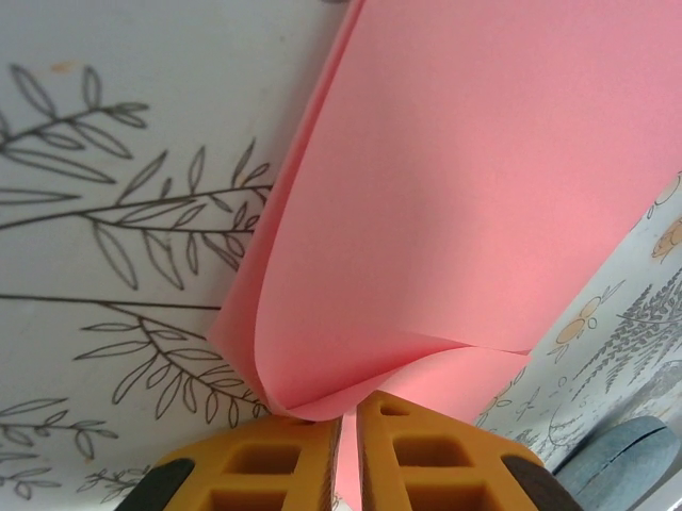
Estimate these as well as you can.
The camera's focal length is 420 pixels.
In this image, the depth of the surface at 603,322 is roughly 148 millimeters.
In camera coordinates, the surface at 347,379 has a depth of 83 millimeters.
The depth of the surface at 452,328 is 93 millimeters.
The 3D distance between the surface at 603,322 and the surface at 106,86 comes to 165 millimeters.
